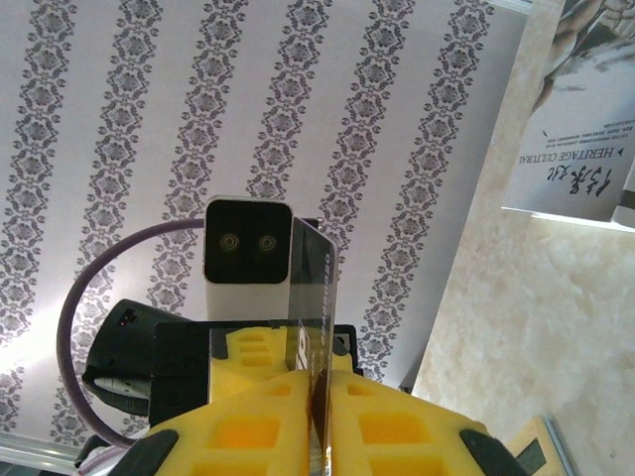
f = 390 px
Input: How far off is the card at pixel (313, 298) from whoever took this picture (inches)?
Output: I'd estimate 4.0 inches.
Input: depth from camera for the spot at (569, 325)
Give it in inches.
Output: The camera is 14.0 inches from the spot at (569, 325).
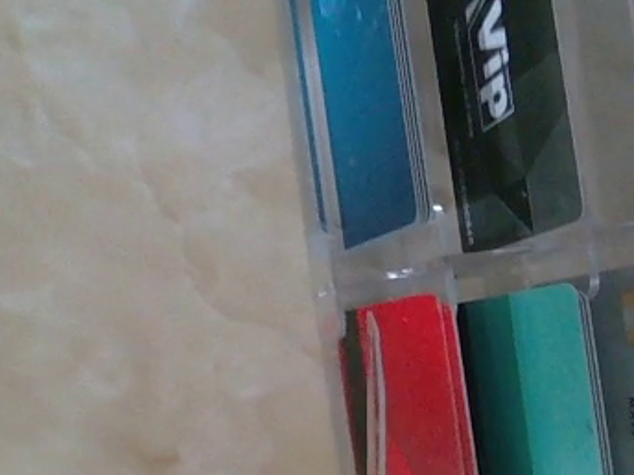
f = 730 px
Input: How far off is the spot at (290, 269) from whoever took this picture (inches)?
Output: I'd estimate 8.4 inches.
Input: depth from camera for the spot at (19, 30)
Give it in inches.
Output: The camera is 8.9 inches from the spot at (19, 30).
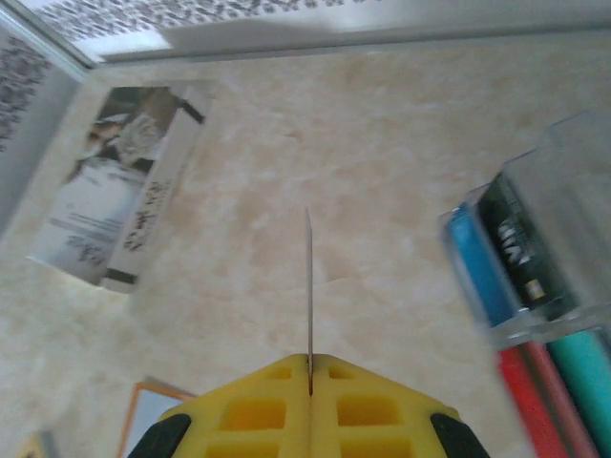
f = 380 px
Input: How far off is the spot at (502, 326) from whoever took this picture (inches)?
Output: I'd estimate 9.8 inches.
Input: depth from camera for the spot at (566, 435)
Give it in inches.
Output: The camera is 8.2 inches from the spot at (566, 435).
